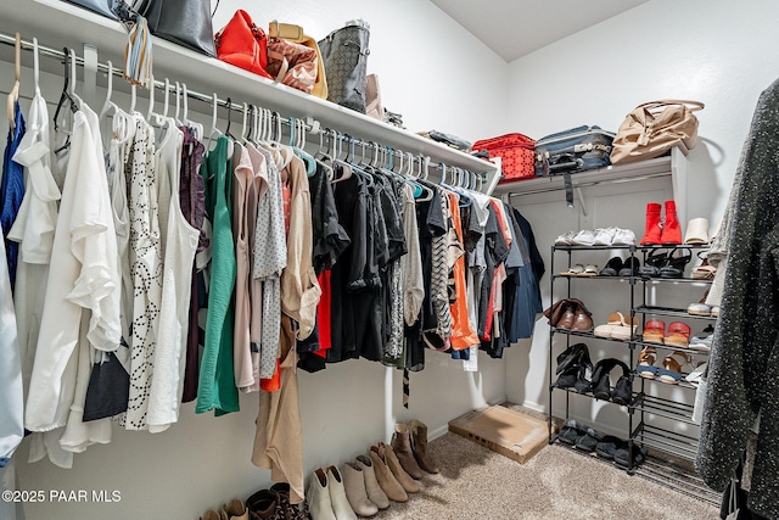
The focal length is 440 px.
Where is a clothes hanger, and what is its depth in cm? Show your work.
Location: (66, 100)
Edges: (62, 150), (67, 49)
Size in the image = sqrt((67 - 62)**2 + (150 - 49)**2) = 101 px
Physical size ~ 23.2 cm
Distance from the camera = focal length * physical size / size in the image = 440 * 23.2 / 101 = 101.1 cm
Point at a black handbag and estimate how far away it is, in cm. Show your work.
Location: (347, 63)
Edges: (347, 22), (347, 107)
Size in the image = 107 - 22 = 85 px
Physical size ~ 28.3 cm
Distance from the camera = focal length * physical size / size in the image = 440 * 28.3 / 85 = 146.5 cm
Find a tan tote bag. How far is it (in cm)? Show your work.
Location: (655, 130)
Edges: (611, 151), (702, 107)
Size in the image = sqrt((702 - 611)**2 + (151 - 107)**2) = 101 px
Physical size ~ 42.8 cm
Distance from the camera = focal length * physical size / size in the image = 440 * 42.8 / 101 = 186.5 cm
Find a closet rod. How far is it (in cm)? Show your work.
Location: (590, 184)
Edges: (508, 194), (670, 173)
Size in the image = sqrt((670 - 508)**2 + (194 - 173)**2) = 163 px
Physical size ~ 89.0 cm
Distance from the camera = focal length * physical size / size in the image = 440 * 89.0 / 163 = 240.2 cm
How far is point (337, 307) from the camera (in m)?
1.32
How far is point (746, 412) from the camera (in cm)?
79.1
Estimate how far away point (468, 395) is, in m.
2.41
